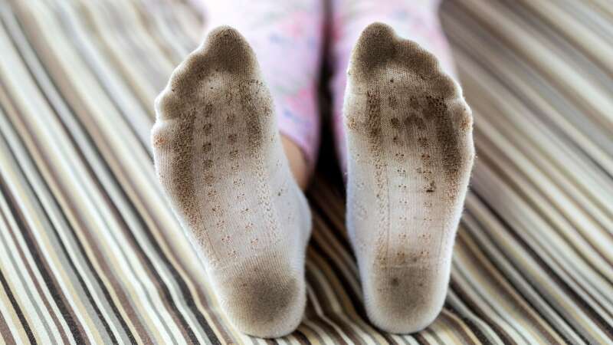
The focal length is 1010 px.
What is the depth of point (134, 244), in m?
0.726
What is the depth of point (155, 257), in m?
0.720
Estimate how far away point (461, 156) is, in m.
0.593
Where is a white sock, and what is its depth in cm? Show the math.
Pixel: (403, 177)
Endpoints: (387, 25), (408, 331)
Size in the image = √((408 − 387)² + (331 − 25)²) = 307 px
True size ≈ 18.5 cm
Depth = focal length × true size / size in the image = 1010 × 18.5 / 307 = 60.9 cm
